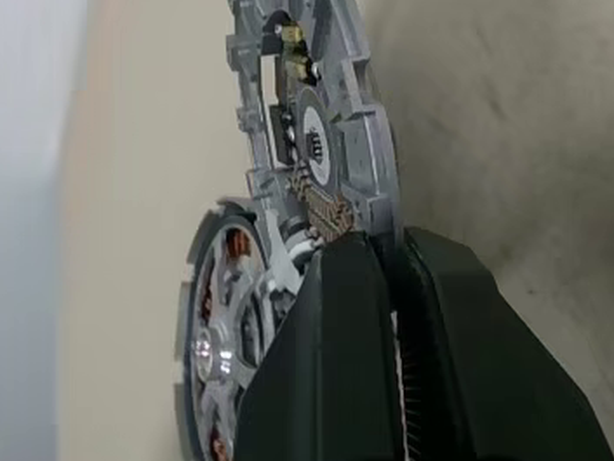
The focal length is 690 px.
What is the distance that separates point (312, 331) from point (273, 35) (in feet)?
0.27

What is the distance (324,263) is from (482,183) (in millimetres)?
60

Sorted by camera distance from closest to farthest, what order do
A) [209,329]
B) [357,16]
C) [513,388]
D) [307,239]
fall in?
[513,388] < [357,16] < [307,239] < [209,329]

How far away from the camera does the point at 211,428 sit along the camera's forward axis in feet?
0.61

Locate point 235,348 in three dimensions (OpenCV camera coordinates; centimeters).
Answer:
(-1.8, 2.9, 17.5)

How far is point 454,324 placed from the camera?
0.238 feet

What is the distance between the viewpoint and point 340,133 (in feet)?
0.33

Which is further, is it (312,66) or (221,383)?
(221,383)

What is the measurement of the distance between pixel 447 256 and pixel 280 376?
0.085 ft

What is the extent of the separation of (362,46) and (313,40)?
0.02 metres

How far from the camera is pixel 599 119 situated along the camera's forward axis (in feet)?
0.35

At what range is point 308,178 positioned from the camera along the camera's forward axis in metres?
0.13

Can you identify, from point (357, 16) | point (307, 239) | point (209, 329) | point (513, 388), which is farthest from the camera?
point (209, 329)

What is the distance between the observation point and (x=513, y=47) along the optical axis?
0.407ft

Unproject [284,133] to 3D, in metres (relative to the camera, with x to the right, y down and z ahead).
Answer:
(-0.004, -0.020, 0.139)

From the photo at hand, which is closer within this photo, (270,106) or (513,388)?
(513,388)

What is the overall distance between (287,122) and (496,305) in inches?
2.85

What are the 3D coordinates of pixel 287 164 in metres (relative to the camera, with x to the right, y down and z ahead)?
(-0.004, -0.013, 0.138)

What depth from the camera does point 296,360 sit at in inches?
2.81

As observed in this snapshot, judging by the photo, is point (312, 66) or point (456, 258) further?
point (312, 66)

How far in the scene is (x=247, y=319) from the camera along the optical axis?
0.17 meters

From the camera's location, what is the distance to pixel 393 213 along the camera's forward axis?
91 millimetres
